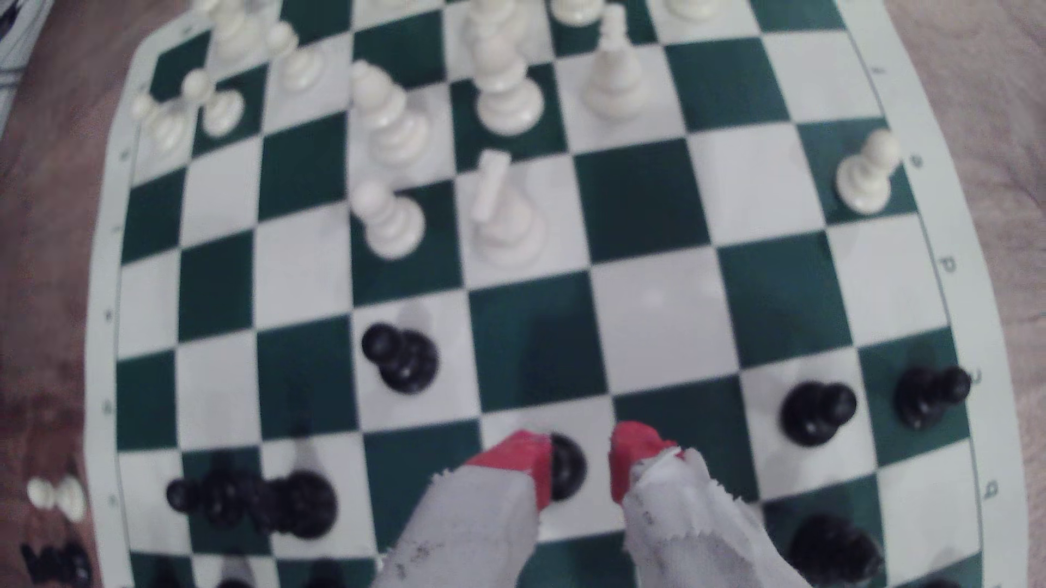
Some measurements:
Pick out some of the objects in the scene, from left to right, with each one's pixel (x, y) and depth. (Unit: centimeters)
white chess pawn: [41, 493], 17.3 cm
white chess pawn: [166, 128], 22.5 cm
white chess pawn: [223, 110], 22.2 cm
white chess pawn: [301, 67], 22.0 cm
white chess pawn: [394, 225], 19.4 cm
white chess pawn: [399, 134], 20.5 cm
black chess pawn: [407, 360], 18.2 cm
white chess pawn: [509, 103], 20.0 cm
white chess pawn: [510, 231], 18.0 cm
black chess pawn: [569, 464], 17.5 cm
white chess pawn: [616, 86], 19.2 cm
green white chessboard: [776, 268], 18.8 cm
black chess pawn: [812, 413], 16.2 cm
black chess pawn: [825, 549], 15.0 cm
white chess pawn: [863, 178], 18.0 cm
black chess pawn: [923, 395], 16.0 cm

